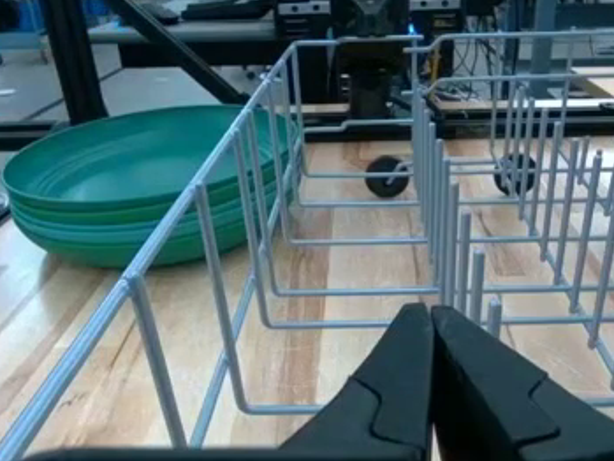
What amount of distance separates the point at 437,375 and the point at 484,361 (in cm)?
1.0

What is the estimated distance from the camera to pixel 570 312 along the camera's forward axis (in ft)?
1.17

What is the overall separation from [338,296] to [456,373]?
308 mm

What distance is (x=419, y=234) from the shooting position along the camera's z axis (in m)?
0.45

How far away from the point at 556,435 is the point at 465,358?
2.2 centimetres

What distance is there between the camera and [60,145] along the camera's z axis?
61.7 cm

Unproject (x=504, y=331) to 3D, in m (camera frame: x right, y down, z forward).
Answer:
(0.125, 0.064, 0.348)

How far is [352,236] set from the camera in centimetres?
45.3

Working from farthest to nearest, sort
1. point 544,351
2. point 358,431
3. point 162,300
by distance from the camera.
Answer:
point 162,300 > point 544,351 > point 358,431

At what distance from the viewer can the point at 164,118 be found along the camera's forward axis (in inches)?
26.57

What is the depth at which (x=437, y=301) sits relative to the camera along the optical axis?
14.68 inches

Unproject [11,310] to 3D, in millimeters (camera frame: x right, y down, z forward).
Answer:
(-217, 60, 452)

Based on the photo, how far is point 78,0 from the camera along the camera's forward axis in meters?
0.71

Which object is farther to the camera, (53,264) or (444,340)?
(53,264)

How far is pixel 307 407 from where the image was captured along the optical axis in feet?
0.97

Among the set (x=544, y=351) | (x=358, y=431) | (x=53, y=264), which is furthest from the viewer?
(x=53, y=264)

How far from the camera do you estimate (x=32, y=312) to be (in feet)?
1.46

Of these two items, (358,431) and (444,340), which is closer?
(358,431)

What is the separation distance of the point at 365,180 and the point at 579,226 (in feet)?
0.65

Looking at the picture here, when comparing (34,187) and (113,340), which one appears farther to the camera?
(34,187)

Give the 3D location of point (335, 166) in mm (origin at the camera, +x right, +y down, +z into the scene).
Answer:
(31, -65, 580)

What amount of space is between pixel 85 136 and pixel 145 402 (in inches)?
15.44

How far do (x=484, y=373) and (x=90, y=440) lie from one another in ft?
0.96
